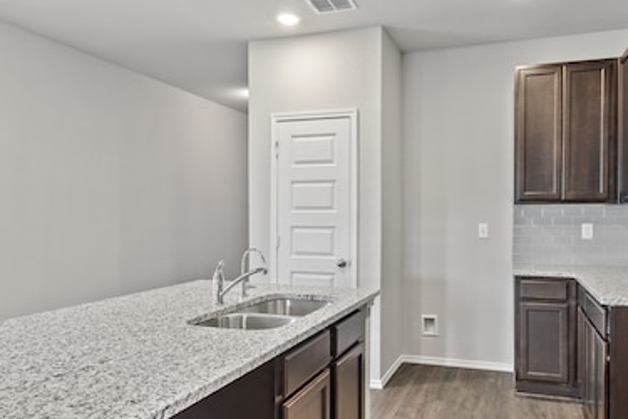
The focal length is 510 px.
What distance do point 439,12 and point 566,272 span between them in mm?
2045

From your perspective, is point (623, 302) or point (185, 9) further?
point (185, 9)

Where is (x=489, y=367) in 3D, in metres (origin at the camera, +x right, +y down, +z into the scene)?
(1.50, 1.34, 4.14)

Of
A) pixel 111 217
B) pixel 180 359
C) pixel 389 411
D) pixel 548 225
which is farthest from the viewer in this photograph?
pixel 111 217

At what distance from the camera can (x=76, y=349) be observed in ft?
4.94

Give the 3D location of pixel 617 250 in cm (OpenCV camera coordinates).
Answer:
(239, 32, 379)

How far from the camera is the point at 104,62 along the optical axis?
5142mm

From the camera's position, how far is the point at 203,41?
4468mm

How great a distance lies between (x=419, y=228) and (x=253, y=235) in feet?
4.71

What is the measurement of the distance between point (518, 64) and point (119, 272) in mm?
4194

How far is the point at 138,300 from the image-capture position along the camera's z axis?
2.34m

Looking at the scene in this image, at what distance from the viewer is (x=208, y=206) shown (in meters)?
6.71

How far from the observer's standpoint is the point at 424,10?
360 centimetres

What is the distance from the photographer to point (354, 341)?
230cm

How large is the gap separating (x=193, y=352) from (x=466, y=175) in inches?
132

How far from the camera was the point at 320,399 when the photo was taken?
76.7 inches

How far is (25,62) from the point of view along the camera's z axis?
4347mm

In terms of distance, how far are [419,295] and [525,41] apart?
91.9 inches

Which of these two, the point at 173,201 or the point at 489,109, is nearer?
the point at 489,109

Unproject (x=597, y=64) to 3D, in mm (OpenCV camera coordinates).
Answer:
(2025, -1031, 3499)

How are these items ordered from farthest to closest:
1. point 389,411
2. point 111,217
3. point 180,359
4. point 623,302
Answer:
point 111,217
point 389,411
point 623,302
point 180,359

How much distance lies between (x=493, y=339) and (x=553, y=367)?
764 mm

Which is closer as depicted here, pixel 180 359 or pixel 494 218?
pixel 180 359
